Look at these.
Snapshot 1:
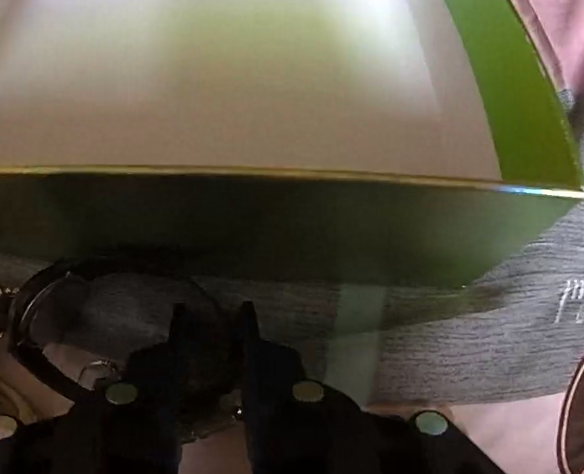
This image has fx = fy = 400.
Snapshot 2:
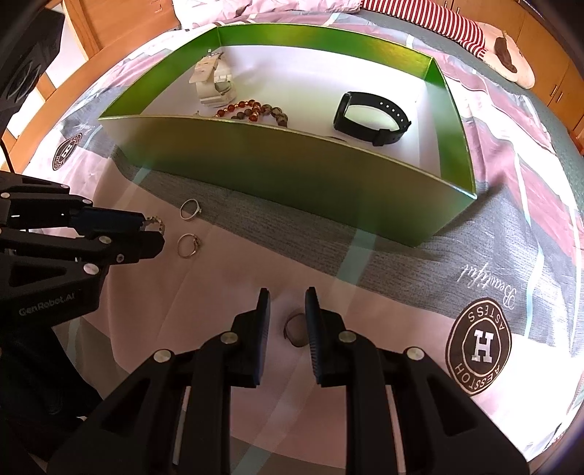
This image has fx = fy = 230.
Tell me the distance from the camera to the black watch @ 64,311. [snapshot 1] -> approximately 123 millimetres
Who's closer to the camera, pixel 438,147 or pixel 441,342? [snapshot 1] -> pixel 441,342
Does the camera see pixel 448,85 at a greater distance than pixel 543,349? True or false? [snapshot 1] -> true
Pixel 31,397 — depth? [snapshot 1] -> approximately 118 millimetres
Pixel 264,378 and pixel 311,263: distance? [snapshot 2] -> approximately 80 millimetres
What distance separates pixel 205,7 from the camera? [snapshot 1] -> approximately 189 millimetres
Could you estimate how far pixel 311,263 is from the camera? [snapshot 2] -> approximately 145 millimetres
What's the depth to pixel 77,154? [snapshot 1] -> approximately 155 millimetres
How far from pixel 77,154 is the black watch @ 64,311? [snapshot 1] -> approximately 72 millimetres
